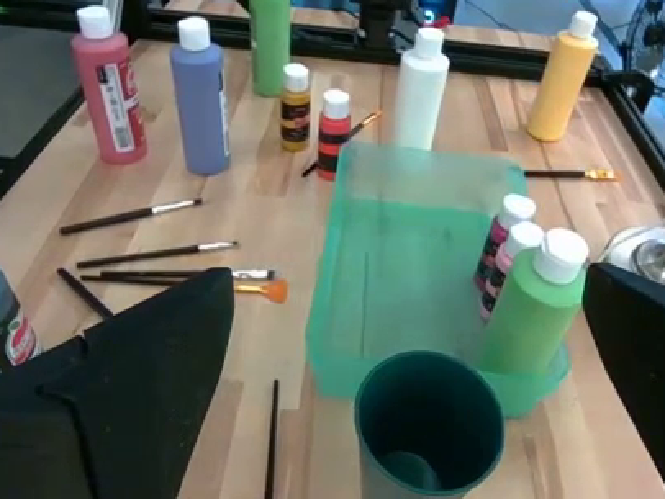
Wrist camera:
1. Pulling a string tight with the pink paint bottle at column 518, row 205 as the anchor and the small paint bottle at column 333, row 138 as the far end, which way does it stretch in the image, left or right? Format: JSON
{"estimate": "left"}
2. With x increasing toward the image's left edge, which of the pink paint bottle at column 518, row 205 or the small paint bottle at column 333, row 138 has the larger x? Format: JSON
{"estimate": "the small paint bottle"}
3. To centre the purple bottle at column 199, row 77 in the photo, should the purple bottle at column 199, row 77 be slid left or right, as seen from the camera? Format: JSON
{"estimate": "right"}
